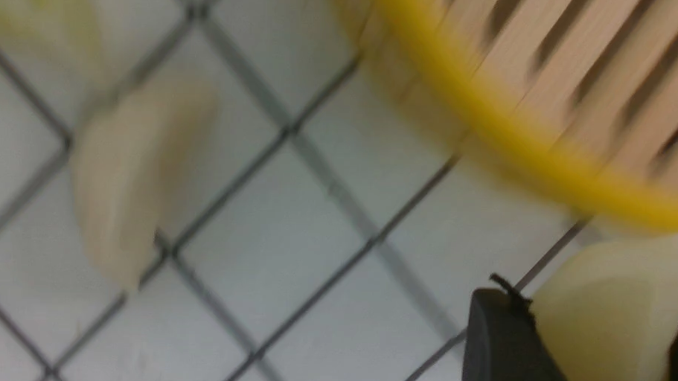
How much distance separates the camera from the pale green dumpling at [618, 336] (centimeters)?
11.0
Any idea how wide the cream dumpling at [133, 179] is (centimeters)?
3.0
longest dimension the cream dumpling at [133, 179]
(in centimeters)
5.9
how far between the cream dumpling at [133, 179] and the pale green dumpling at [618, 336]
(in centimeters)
12.2
